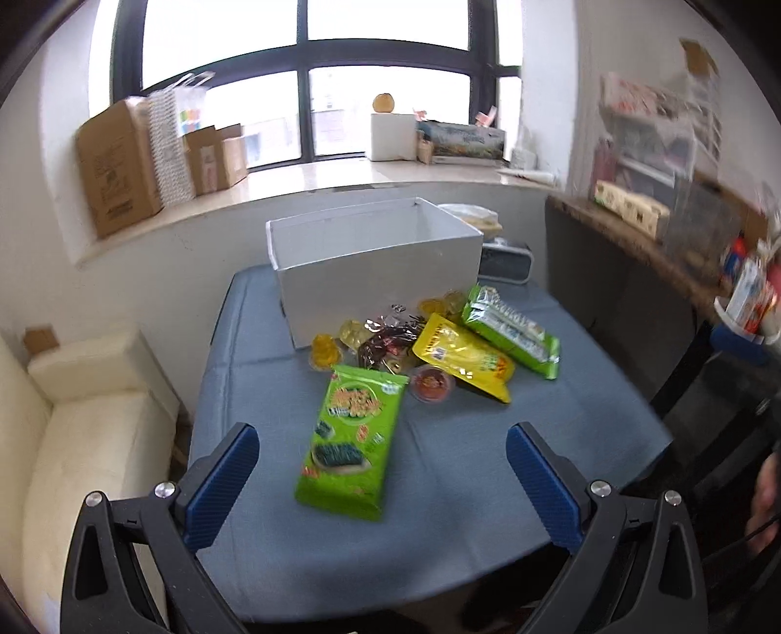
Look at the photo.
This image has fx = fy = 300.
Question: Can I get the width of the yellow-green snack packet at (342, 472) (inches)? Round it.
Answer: 3 in.

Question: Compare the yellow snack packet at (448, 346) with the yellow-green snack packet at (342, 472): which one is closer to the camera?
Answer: The yellow-green snack packet.

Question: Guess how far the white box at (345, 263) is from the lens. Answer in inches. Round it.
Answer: 13 in.

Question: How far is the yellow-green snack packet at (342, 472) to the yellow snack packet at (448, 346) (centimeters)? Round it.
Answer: 18 cm.

